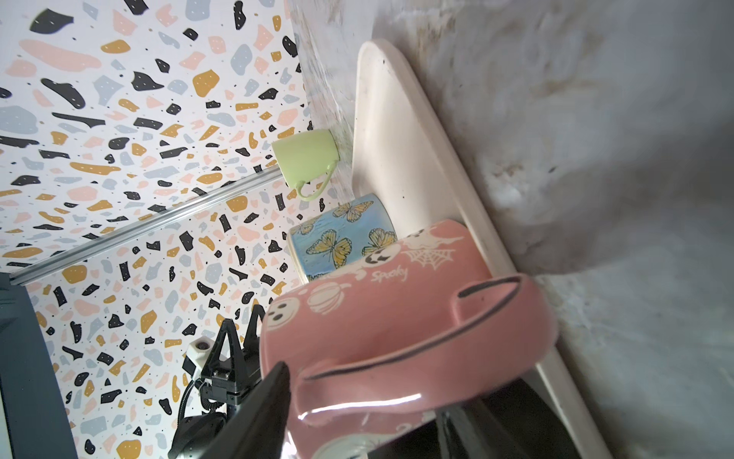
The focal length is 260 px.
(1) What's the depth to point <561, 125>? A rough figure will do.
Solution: 3 inches.
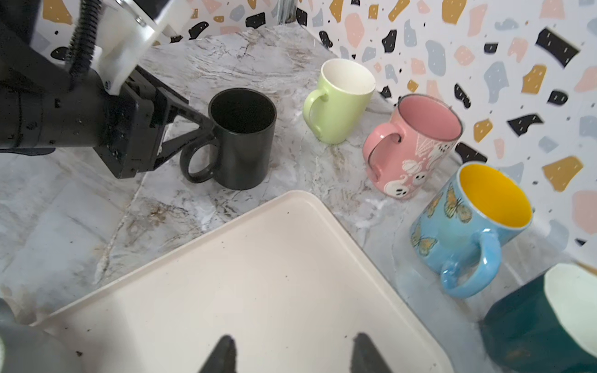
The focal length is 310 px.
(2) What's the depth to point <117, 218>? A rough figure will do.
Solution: 14 inches.
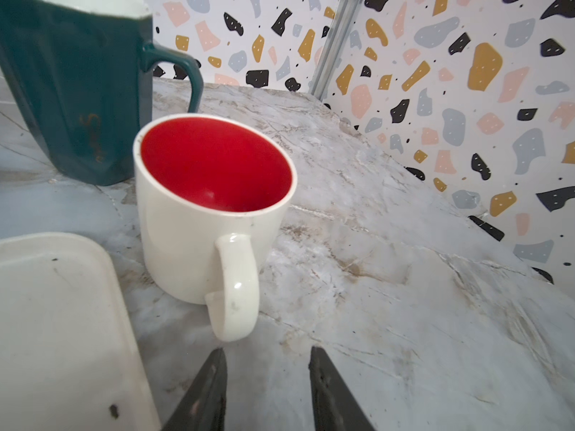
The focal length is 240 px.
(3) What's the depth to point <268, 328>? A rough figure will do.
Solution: 6 inches.
